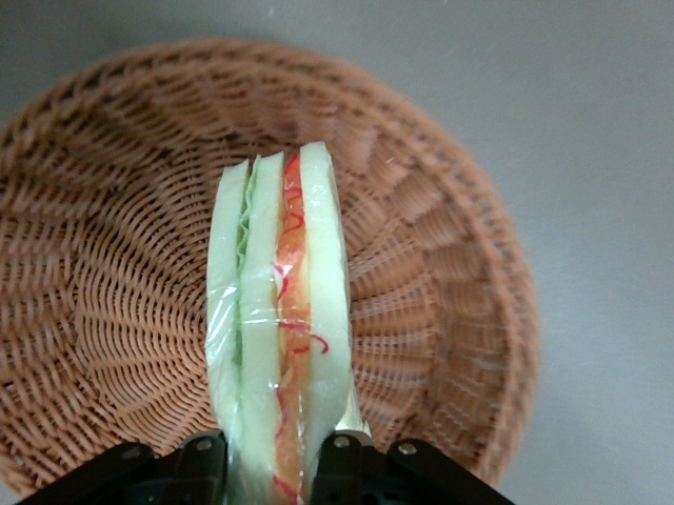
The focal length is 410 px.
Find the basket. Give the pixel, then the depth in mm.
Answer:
(95, 316), 241 mm

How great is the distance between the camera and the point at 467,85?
220 mm

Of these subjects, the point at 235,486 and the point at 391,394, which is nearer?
the point at 235,486

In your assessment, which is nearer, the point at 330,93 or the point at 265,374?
the point at 265,374

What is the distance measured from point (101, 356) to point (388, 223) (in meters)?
0.190

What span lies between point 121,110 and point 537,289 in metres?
0.240

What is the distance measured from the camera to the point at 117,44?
22.2 centimetres

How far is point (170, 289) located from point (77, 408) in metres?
0.096

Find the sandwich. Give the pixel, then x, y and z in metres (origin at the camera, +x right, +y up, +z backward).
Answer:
(279, 326), at (-0.018, -0.020, -0.120)

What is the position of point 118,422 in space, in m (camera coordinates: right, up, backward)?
(-0.140, -0.104, -0.256)

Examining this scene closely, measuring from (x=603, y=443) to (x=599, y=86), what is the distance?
0.714 ft

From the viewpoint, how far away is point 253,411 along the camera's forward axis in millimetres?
115

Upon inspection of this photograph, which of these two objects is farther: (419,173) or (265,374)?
(419,173)

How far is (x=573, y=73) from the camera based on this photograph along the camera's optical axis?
0.710ft

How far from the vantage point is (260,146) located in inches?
8.63

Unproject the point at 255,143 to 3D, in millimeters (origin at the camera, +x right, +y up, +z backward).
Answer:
(-45, 61, -217)

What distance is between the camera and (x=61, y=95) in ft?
0.572

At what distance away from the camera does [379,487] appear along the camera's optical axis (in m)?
0.103

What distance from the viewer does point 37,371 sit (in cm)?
23.3
